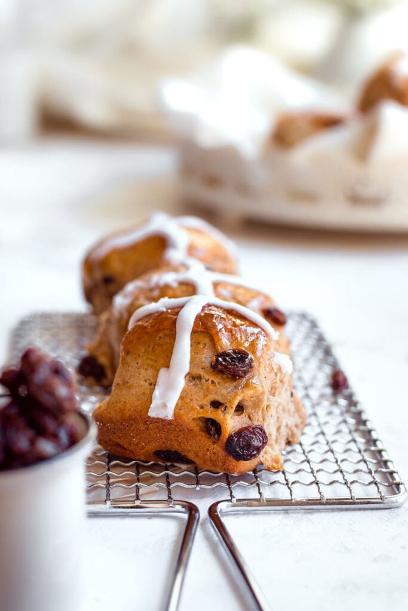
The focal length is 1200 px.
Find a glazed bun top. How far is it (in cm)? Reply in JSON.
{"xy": [152, 254], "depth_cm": 48.6}
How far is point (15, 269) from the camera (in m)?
0.599
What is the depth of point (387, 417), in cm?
42.1
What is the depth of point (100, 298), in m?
0.497
